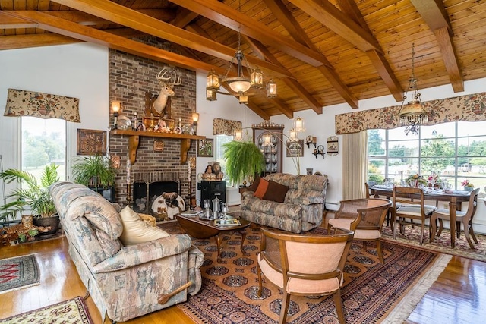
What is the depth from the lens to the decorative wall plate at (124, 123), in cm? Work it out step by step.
Edges: (117, 122), (131, 122)
Actual span across the view: about 29.6 cm
Span in pixels = 131 - 117 = 14 px
Focal length: about 250 px
Distance = focal length * actual span / span in pixels = 250 * 29.6 / 14 = 528.6 cm
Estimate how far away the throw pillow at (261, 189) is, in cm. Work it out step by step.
Edges: (265, 179), (257, 197)
Actual span across the view: about 38.7 cm
Span in pixels = sqrt((265 - 257)^2 + (197 - 179)^2) = 20 px
Distance = focal length * actual span / span in pixels = 250 * 38.7 / 20 = 483.8 cm
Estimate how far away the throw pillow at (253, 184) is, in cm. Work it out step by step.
Edges: (260, 176), (249, 190)
Actual span across the view: about 36.0 cm
Span in pixels = sqrt((260 - 249)^2 + (190 - 176)^2) = 18 px
Distance = focal length * actual span / span in pixels = 250 * 36.0 / 18 = 500.0 cm
